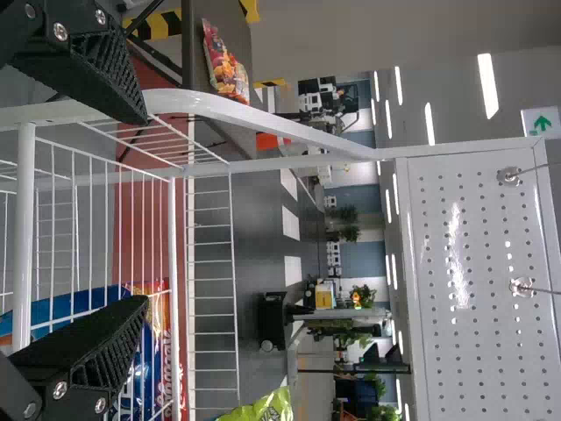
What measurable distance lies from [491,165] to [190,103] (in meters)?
0.396

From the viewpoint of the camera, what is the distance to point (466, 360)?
0.449m

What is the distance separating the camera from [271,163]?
0.507 metres

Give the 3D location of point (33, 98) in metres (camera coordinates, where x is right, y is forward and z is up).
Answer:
(-1.019, 1.391, 0.448)

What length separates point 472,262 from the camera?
1.498 ft

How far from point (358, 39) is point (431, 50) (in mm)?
509

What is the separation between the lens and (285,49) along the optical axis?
2.154 metres

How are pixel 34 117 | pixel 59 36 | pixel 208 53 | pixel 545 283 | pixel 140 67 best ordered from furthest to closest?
pixel 140 67 → pixel 208 53 → pixel 545 283 → pixel 34 117 → pixel 59 36

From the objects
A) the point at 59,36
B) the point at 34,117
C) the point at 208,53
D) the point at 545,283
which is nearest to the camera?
the point at 59,36

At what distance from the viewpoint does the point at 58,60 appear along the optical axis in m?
0.104

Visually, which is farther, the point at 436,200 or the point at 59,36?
the point at 436,200

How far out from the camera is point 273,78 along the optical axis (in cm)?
244.1

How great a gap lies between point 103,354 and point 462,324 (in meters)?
0.466

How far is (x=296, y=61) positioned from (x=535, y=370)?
7.143 ft

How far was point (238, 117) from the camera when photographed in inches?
12.27

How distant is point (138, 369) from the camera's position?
0.467 m

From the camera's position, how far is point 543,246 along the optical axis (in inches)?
17.52

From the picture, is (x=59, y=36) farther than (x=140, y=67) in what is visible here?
No

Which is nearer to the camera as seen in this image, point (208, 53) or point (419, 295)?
point (419, 295)

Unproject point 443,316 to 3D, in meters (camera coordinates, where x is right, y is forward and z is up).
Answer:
(0.212, 0.457, -0.144)

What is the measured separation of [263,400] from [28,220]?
380 mm

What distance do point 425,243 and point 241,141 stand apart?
3.908 feet

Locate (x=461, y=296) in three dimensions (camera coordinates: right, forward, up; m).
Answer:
(0.235, 0.456, -0.117)
